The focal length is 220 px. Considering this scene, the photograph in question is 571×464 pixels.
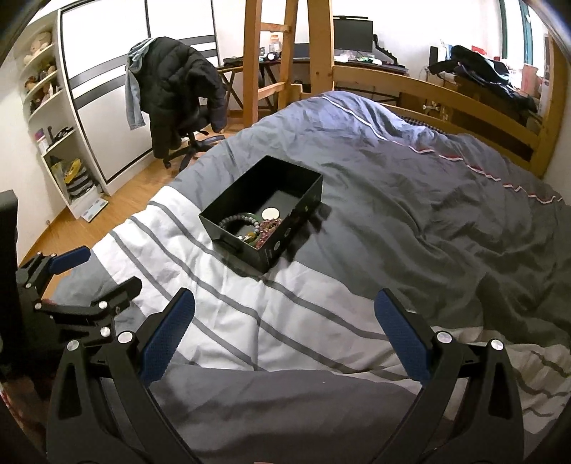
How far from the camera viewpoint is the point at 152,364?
62 mm

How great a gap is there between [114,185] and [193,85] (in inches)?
47.68

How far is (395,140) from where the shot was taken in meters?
0.552

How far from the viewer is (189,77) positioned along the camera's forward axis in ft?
3.022

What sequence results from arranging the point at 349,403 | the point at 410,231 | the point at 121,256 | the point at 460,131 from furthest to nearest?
1. the point at 460,131
2. the point at 410,231
3. the point at 121,256
4. the point at 349,403

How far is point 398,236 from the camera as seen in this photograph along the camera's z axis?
0.334m

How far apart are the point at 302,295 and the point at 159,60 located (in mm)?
1459

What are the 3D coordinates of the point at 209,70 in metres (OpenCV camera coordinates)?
(-0.433, -0.904, 0.955)

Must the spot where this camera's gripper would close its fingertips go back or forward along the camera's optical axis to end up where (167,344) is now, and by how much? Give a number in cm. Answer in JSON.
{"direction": "back", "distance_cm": 5.3}

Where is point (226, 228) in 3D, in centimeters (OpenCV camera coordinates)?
(-10.2, -0.3, 37.3)

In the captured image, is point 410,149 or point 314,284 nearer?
point 314,284

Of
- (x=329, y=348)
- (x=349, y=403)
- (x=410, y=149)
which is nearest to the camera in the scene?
(x=349, y=403)

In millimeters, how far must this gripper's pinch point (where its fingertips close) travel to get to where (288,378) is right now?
106

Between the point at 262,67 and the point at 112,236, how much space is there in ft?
5.971

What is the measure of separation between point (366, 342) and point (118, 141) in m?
2.188

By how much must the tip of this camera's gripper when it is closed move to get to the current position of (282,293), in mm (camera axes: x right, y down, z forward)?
(-5, 46, 151)

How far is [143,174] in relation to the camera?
5.438 feet

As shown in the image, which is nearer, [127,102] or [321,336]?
[321,336]

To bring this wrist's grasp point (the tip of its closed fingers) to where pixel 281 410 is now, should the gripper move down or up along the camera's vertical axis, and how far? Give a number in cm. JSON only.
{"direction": "down", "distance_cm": 11.0}

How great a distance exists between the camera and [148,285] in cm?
27.5

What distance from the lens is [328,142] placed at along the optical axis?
1.693 feet

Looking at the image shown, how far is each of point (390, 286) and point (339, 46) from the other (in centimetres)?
197.5

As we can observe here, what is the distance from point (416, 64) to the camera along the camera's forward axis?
4.085 ft

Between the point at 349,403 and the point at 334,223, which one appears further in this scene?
the point at 334,223

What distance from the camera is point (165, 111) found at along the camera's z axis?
105.8 centimetres

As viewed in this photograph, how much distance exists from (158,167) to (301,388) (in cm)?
206.7

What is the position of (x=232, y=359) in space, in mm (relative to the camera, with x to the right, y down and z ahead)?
(-64, 156, 227)
